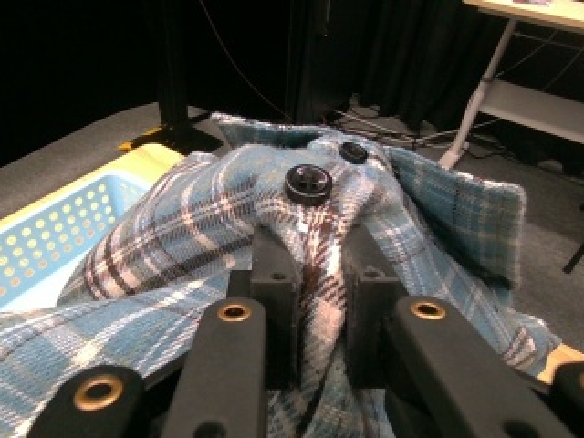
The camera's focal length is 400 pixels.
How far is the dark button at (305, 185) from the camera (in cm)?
10.4
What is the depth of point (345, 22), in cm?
167.9
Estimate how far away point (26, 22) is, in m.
1.260
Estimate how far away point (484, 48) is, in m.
1.749
